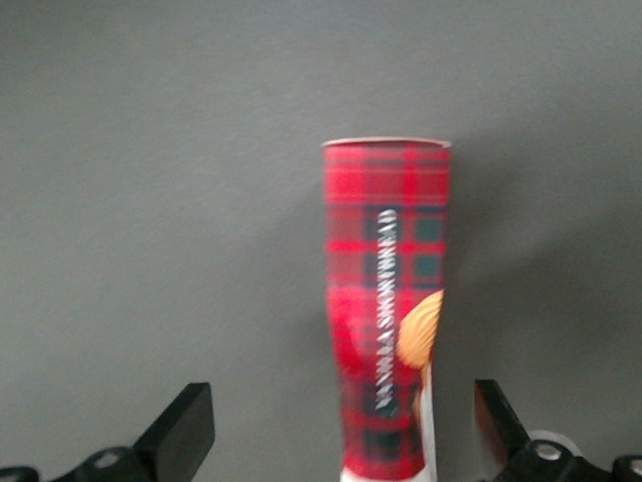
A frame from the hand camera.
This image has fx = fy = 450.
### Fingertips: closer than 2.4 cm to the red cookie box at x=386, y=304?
no

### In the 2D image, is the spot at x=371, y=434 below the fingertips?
yes

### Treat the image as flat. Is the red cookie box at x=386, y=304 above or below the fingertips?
above

